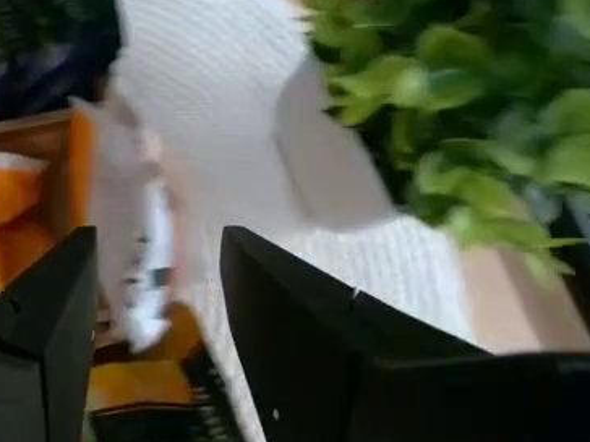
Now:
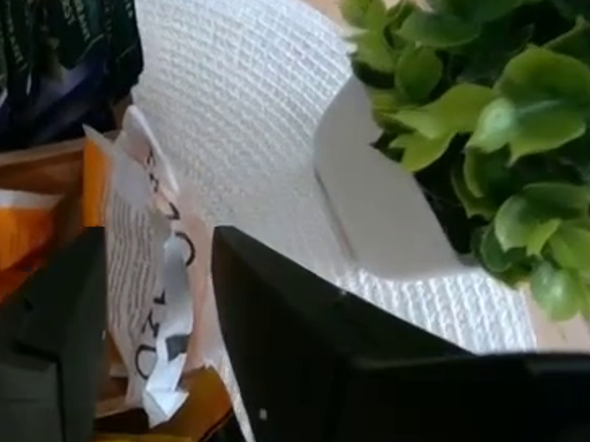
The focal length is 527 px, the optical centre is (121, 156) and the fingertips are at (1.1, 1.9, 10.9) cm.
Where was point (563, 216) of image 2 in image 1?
[472, 166]
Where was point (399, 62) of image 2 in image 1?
[344, 39]
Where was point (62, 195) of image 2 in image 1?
[50, 160]
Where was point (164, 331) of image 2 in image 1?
[146, 265]
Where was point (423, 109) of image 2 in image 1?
[358, 75]
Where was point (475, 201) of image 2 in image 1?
[405, 156]
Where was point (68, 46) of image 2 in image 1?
[56, 24]
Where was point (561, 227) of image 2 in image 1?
[471, 175]
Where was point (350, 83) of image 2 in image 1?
[306, 58]
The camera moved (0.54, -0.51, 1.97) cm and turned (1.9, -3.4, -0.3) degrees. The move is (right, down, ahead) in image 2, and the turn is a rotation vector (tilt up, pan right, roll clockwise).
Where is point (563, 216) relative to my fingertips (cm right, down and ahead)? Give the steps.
Match in image 1: (472, 166)
Lens distortion: small
Without the rotation = (472, 166) rotated by (-1.9, 3.4, 0.3) degrees = (519, 186)
Disparity in x = 519 - 563 = -44 px
Pixels from centre = 519 - 121 = 398 px
Depth = (focal length * move right - pixels from centre * move ahead) / disparity = (527 * 0.54 - 398 * 1.97) / (-44) = (284.58 - 784.06) / (-44) = -499.48 / (-44) = 11.4 cm
Right of the camera = (x - centre x) * depth / focal length = (563 - 121) * 11.4 / 527 = 9.6 cm
Down from the camera = (y - centre y) * depth / focal length = (216 - 156) * 11.4 / 527 = 1.3 cm
From the fingertips = (right, down, depth) - fingertips = (9.6, 1.3, 11.4) - (1.1, 1.9, 10.9) = (8.5, -0.6, 0.5) cm
Would the fingertips close on that exact spot? no
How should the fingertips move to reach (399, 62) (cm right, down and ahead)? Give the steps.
Match in image 1: (344, 39)
Lens distortion: small
Without the rotation = (344, 39) rotated by (-1.9, 3.4, 0.3) degrees = (381, 56)
Disparity in x = 381 - 399 = -18 px
Pixels from centre = 381 - 121 = 260 px
Depth = (focal length * move right - pixels from centre * move ahead) / disparity = (527 * 0.54 - 260 * 1.97) / (-18) = (284.58 - 512.2) / (-18) = -227.62 / (-18) = 12.6 cm
Right of the camera = (x - centre x) * depth / focal length = (399 - 121) * 12.6 / 527 = 6.6 cm
Down from the camera = (y - centre y) * depth / focal length = (62 - 156) * 12.6 / 527 = -2.2 cm
From the fingertips = (right, down, depth) - fingertips = (6.6, -2.2, 12.6) - (1.1, 1.9, 10.9) = (5.5, -4.1, 1.7) cm
Would the fingertips close on that exact spot? no
